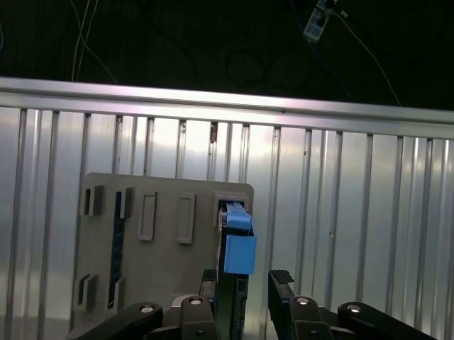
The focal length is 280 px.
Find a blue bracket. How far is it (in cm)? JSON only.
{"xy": [240, 246], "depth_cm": 19.4}
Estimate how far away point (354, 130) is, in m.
0.357
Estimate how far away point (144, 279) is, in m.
0.342
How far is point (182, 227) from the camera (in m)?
0.337
